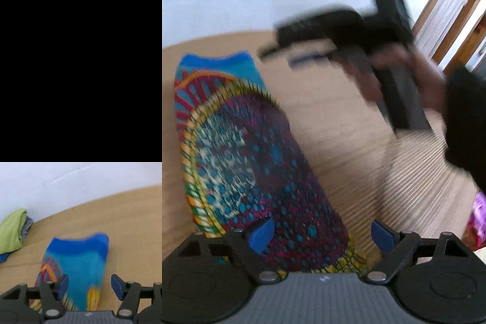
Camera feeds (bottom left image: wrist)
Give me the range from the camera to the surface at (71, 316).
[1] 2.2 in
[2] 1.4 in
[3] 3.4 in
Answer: 1
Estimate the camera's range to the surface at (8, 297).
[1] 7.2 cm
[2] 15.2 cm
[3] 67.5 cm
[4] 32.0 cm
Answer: 1
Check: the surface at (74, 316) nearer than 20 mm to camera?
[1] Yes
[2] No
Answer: 2
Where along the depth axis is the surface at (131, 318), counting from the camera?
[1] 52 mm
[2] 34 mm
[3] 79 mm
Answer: 1
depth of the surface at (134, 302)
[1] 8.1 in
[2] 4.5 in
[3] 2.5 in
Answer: 3
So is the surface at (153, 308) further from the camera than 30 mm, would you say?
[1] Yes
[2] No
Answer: 1
